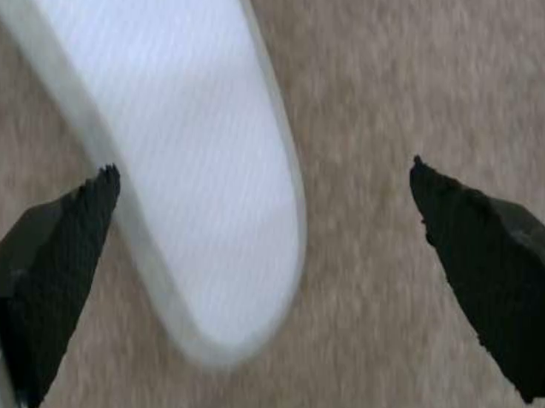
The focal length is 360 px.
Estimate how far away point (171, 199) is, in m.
0.15
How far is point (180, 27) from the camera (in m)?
0.15
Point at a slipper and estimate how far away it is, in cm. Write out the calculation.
Pixel: (179, 99)
Edges: (81, 141), (262, 39)
Span in pixels = √((262 − 81)² + (141 − 39)²) = 208 px
Physical span ≈ 9.1 cm
Distance from the camera = focal length × physical span / span in pixels = 360 × 9.1 / 208 = 15.8 cm
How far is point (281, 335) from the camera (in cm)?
18.6
